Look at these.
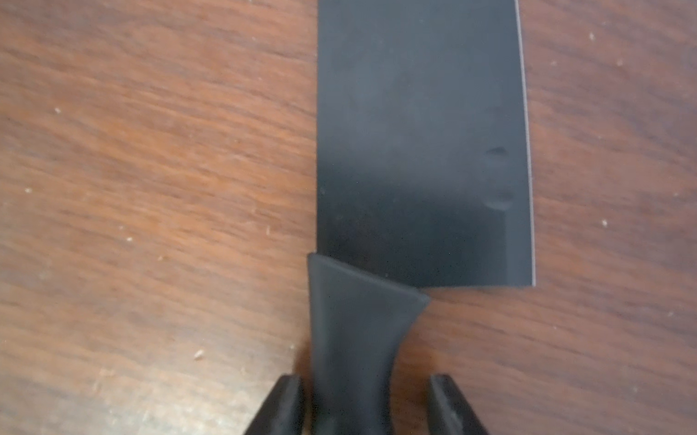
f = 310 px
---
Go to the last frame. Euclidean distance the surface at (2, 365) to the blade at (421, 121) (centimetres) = 14.7
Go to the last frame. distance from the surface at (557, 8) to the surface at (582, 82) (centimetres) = 2.6
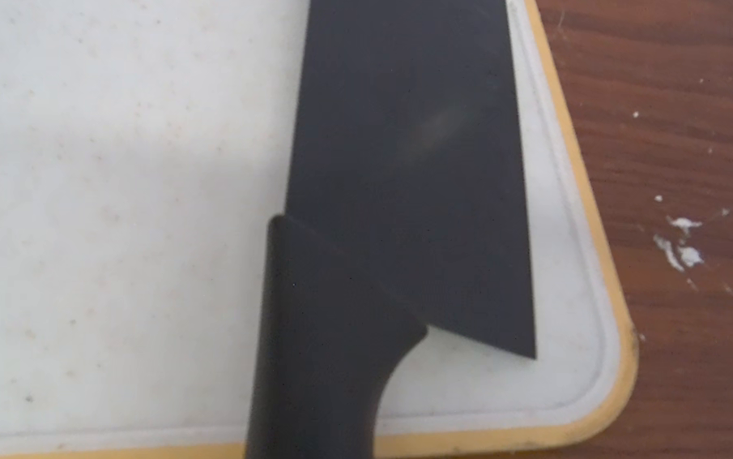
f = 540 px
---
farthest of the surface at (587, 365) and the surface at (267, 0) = surface at (267, 0)
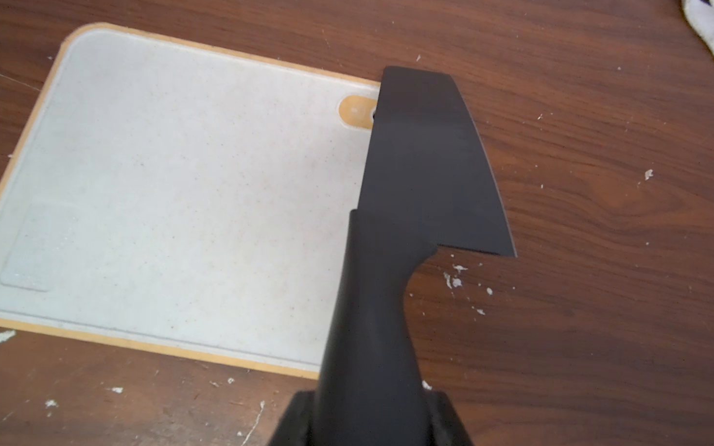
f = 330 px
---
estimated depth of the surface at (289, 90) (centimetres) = 25.4
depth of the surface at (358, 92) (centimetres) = 26.1
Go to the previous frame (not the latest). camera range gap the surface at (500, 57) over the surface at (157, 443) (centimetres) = 8.5
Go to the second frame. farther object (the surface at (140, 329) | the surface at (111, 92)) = surface at (111, 92)
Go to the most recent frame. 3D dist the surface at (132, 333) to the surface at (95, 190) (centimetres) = 9.4
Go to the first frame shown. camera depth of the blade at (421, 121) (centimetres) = 9.9
